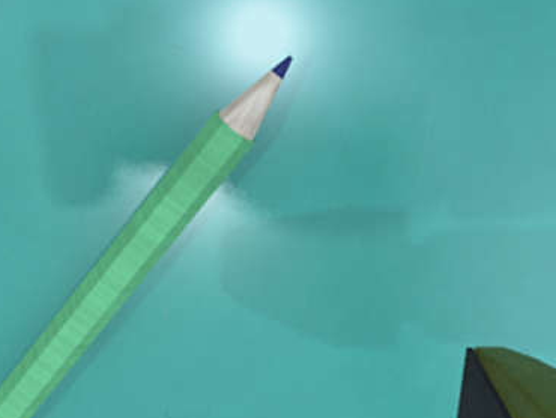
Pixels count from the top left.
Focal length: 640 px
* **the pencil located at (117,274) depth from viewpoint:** 0.14 meters.
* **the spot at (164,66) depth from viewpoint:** 0.14 meters.
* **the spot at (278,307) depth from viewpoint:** 0.16 meters.
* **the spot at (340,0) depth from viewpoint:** 0.13 meters.
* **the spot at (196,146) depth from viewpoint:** 0.14 meters.
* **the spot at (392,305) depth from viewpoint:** 0.16 meters.
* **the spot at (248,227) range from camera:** 0.15 meters.
